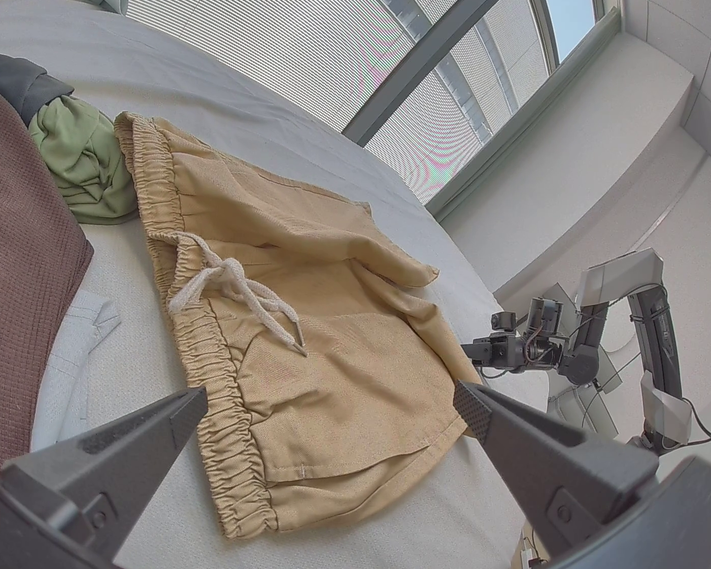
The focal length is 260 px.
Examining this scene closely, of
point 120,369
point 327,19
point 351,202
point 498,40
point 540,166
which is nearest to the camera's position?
point 120,369

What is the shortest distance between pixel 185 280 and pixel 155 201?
6.3 cm

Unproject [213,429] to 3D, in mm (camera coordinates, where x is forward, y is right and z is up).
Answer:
(118, -72, -78)

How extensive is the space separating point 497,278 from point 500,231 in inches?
14.44

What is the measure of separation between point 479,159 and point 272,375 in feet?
7.25

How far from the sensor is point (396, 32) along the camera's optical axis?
0.98 meters

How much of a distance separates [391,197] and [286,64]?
0.80 meters

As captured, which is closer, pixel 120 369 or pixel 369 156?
pixel 120 369

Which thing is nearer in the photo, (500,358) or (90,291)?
(90,291)

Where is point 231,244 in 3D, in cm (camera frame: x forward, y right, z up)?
(18.5, -9.5, 3.0)

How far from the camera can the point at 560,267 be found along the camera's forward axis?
210.5cm

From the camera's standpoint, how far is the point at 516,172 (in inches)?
70.67

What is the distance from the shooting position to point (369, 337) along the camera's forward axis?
28.3cm

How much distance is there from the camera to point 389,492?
16.0 cm

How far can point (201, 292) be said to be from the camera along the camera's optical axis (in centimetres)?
15.7

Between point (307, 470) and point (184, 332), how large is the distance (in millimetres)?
109

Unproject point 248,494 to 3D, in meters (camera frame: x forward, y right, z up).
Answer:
(0.108, -0.051, -0.109)

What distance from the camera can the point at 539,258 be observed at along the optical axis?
70.59 inches

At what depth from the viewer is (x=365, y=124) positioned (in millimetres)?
1316

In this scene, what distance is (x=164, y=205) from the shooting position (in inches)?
5.83

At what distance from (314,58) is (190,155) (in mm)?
1223

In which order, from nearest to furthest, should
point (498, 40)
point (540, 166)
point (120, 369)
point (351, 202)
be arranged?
point (120, 369)
point (351, 202)
point (498, 40)
point (540, 166)
